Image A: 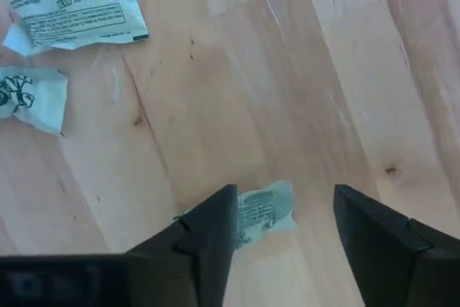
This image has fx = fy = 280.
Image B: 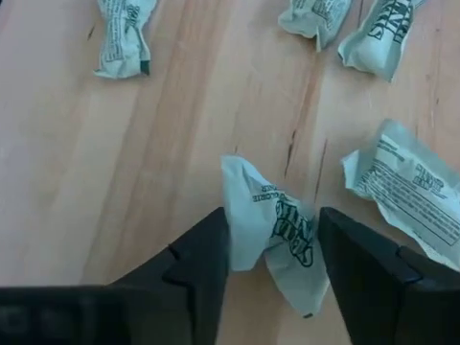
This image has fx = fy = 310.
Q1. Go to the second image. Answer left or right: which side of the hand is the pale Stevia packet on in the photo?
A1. Right.

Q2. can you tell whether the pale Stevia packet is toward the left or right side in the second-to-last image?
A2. Left.

